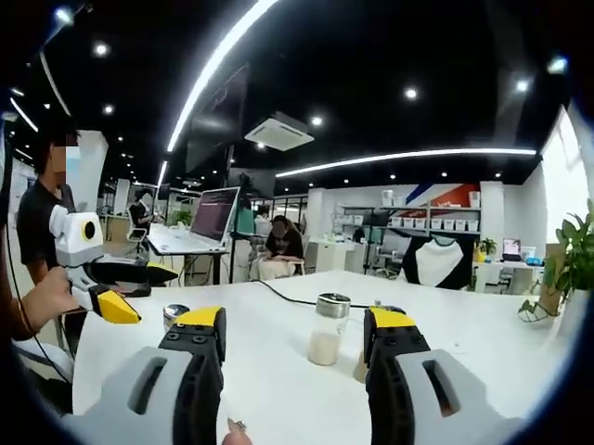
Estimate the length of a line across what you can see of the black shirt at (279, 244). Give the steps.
True size ≈ 47.1 cm
Endpoints: (265, 244), (302, 244)
Size in the image = 302 - 265 = 37 px
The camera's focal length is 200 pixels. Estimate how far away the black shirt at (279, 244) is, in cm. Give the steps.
Depth = focal length · true size / size in the image = 200 · 47.1 / 37 = 254.6 cm
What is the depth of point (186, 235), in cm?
86.9
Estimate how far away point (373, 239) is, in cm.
368.1
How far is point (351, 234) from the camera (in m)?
5.499
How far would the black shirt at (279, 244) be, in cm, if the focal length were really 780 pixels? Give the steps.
Depth = focal length · true size / size in the image = 780 · 47.1 / 37 = 992.9 cm
